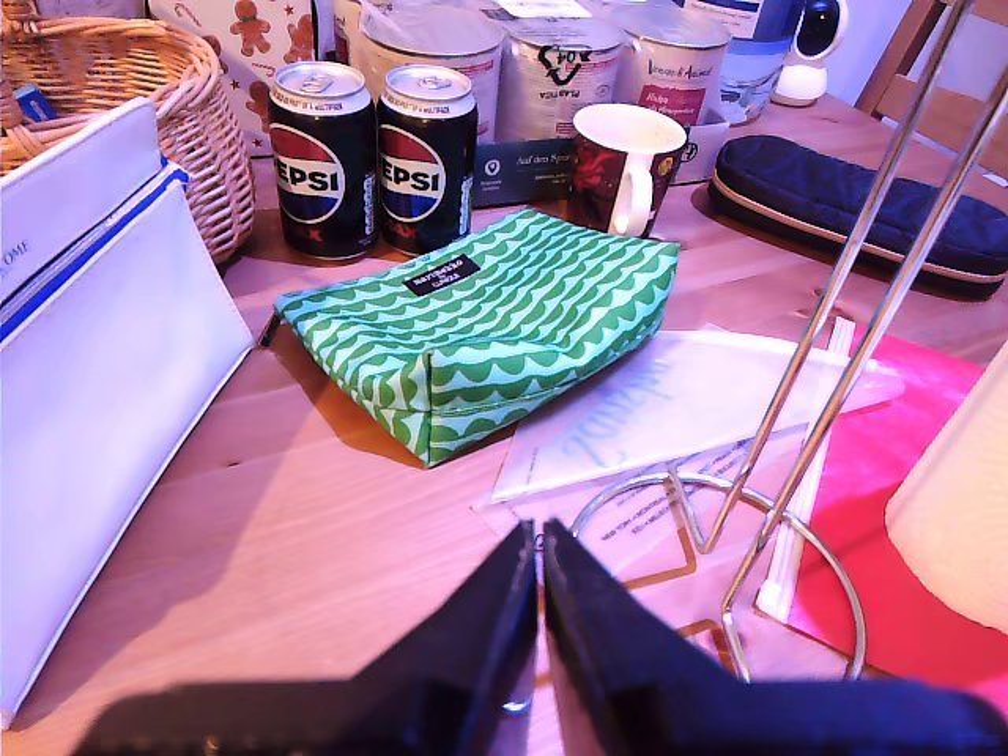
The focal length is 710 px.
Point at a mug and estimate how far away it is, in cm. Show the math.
Pixel: (627, 145)
Endpoints: (575, 166), (672, 173)
Size in pixels = √((672 − 575)² + (173 − 166)²) = 97 px
Real size ≈ 7.0 cm
Distance = focal length × real size ÷ size in pixels = 710 × 7.0 ÷ 97 = 51.2 cm
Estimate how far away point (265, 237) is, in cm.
50.5
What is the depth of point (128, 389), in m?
0.318
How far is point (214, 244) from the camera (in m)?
0.436
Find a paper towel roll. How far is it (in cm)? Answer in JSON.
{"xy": [947, 515], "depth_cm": 32.4}
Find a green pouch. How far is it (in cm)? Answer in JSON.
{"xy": [443, 358], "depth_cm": 34.0}
